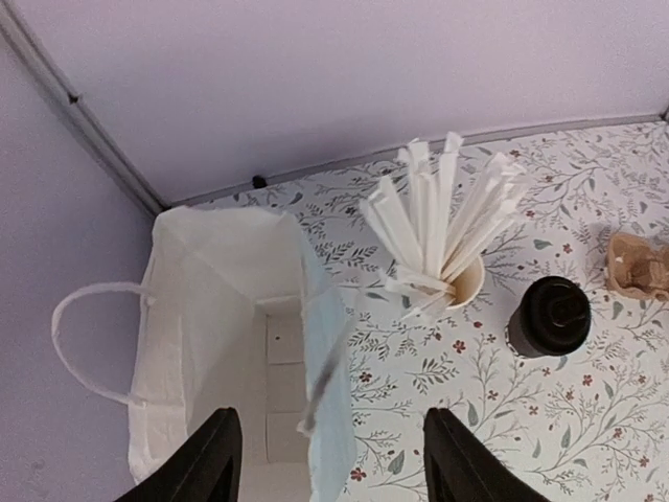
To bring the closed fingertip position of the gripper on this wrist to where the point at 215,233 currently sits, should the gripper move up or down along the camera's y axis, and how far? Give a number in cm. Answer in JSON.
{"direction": "up", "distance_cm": 6.2}

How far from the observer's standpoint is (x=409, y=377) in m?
0.423

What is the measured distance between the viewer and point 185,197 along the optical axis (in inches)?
24.22

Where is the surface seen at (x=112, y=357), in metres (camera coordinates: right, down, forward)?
(-0.301, 0.152, 0.411)

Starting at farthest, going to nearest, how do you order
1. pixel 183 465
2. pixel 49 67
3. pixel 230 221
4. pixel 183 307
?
pixel 49 67 → pixel 183 307 → pixel 230 221 → pixel 183 465

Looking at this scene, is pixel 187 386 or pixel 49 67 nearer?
pixel 187 386

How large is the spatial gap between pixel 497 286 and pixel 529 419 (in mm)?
190

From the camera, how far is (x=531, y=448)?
0.353 meters

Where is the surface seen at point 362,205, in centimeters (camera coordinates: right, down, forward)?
(2.6, -3.5, 30.3)

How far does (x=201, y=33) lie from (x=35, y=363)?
0.424m

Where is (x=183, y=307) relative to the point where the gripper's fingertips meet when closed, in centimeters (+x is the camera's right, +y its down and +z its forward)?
(-12.5, 0.0, 18.6)

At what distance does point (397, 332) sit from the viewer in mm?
452

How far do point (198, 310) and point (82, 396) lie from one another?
0.219 metres

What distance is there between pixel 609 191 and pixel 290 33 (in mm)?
583

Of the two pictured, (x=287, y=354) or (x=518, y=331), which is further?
(x=287, y=354)

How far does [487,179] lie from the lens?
28.7 centimetres

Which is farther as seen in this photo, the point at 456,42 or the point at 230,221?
the point at 456,42

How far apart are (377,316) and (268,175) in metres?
0.313

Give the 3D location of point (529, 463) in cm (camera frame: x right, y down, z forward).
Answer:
(25.0, 27.4, 34.4)

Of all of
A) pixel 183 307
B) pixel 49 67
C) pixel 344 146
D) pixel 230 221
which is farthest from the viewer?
pixel 344 146

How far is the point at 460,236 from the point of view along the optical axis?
1.129 feet

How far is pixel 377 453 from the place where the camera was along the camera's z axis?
384 mm

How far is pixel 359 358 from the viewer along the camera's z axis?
17.49 inches

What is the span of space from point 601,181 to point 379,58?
0.448 meters

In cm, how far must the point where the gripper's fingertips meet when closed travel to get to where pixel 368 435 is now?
35.6

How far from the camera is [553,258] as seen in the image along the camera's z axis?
0.463 metres

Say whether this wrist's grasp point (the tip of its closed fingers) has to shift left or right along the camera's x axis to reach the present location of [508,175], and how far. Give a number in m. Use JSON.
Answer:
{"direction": "right", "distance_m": 0.149}
